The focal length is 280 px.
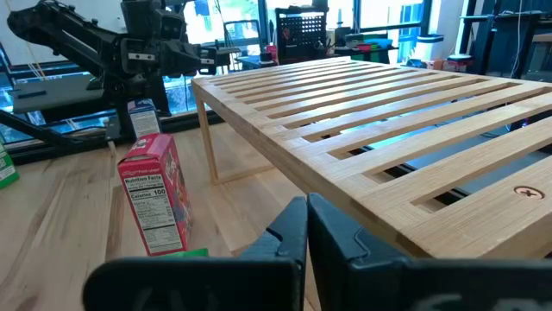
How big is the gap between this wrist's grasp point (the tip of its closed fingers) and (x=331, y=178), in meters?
0.02

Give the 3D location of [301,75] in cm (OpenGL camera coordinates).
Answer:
(2.7, 10.4, -36.4)

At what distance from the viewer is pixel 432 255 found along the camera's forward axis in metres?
0.09

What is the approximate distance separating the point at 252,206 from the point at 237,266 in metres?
0.37

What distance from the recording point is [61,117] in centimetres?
86.9

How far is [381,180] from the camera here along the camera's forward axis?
13.6 cm

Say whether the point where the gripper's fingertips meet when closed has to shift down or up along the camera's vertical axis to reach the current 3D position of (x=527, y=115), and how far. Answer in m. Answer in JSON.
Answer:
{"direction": "up", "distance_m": 0.044}

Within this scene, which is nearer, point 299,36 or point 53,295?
point 53,295

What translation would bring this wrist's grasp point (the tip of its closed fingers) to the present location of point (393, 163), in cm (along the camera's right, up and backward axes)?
(4.5, 1.5, -2.9)

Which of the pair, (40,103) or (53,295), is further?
(40,103)

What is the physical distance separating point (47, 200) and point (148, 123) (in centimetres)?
20.4

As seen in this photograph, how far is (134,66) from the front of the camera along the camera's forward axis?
1.627 feet

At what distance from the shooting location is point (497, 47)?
11.095 feet

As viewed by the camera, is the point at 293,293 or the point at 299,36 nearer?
the point at 293,293

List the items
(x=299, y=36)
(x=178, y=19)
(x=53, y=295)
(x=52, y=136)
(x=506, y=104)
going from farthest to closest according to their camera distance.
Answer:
(x=299, y=36) > (x=52, y=136) > (x=178, y=19) > (x=53, y=295) > (x=506, y=104)

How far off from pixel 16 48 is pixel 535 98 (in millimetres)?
3611

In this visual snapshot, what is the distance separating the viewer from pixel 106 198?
1.448 feet

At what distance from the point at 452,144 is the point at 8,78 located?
3.65 metres

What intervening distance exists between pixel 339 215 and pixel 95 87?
3.767 feet

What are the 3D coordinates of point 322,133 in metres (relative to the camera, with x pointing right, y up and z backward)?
(0.026, 0.014, -0.178)

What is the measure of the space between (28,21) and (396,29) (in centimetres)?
529.5

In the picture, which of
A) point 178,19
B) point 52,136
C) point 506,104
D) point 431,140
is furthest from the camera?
point 52,136

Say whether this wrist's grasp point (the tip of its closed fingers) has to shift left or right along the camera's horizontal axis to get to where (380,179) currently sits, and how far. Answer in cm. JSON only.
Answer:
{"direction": "right", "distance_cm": 3.8}

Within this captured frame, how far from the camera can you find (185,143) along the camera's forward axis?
0.63 meters

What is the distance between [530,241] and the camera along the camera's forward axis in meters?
0.10

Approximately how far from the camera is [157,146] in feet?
0.97

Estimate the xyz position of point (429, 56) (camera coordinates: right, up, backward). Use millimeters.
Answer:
(2665, 1770, -4964)
